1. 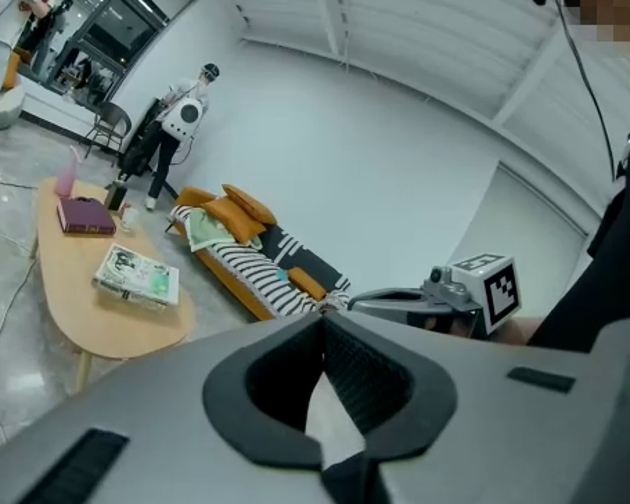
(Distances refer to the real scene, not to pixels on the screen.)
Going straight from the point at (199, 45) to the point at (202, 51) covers 0.13 m.
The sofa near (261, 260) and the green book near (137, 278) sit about 1.27 m from each other.
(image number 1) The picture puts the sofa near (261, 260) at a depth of 1.82 m.
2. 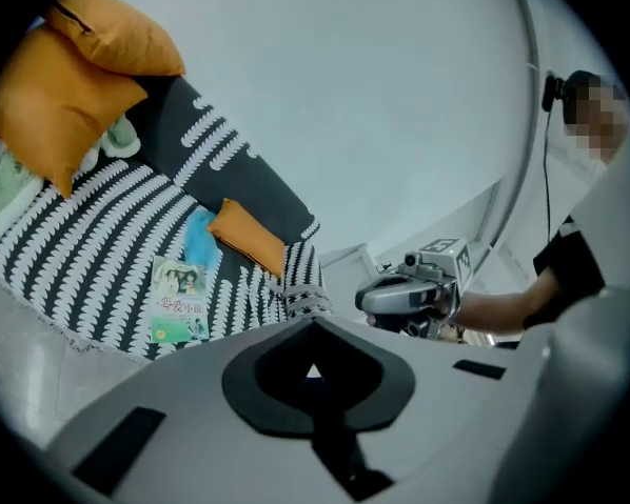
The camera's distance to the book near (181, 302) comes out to 0.33 m.
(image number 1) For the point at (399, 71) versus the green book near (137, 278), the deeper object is the point at (399, 71).
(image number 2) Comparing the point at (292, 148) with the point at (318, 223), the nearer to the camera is the point at (292, 148).
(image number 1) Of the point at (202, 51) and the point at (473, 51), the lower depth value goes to the point at (473, 51).
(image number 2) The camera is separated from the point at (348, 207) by 0.86 m.
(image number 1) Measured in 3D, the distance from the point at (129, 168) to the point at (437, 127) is 3.25 m.
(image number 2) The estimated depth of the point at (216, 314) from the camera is 0.41 m.
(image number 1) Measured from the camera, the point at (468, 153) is 1.59 m away.
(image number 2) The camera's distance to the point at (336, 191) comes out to 0.78 m.
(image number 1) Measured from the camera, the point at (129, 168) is 1.68 m away.
